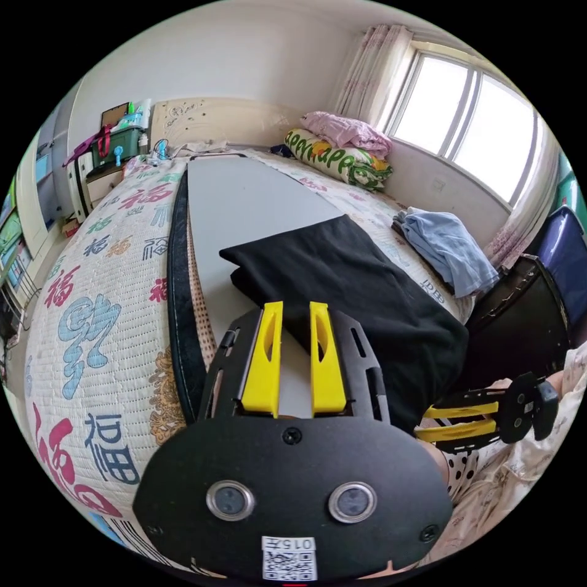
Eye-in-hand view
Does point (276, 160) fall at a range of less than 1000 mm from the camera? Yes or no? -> No
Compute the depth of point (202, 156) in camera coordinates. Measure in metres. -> Around 1.332 m
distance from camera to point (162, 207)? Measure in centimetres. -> Around 50.8 cm
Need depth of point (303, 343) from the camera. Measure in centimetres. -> Around 26.7 cm
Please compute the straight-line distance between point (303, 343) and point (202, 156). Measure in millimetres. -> Around 2092 mm
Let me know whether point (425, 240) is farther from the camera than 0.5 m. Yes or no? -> Yes
